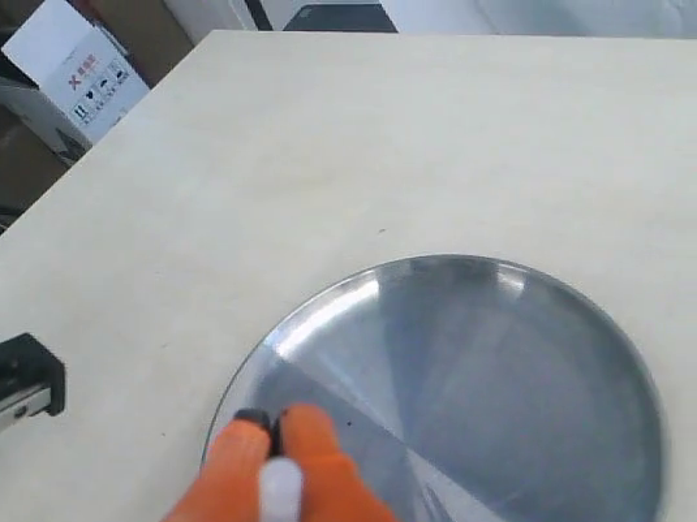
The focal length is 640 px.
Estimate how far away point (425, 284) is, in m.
0.419
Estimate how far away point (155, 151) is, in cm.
74.9
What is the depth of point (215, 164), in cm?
66.6
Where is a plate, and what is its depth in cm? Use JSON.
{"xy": [515, 392], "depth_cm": 35.0}
